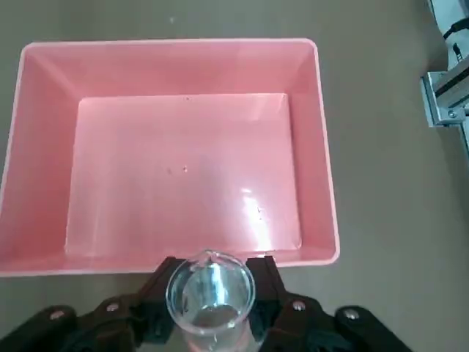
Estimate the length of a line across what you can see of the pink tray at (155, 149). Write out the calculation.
Actual size ≈ 31.6 cm
Opposite edges: (6, 159), (328, 150)
Apparent size = √((328 - 6)² + (159 - 150)²) = 322 px
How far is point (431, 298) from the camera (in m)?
0.35
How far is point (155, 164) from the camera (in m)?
0.38
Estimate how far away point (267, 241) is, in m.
0.36
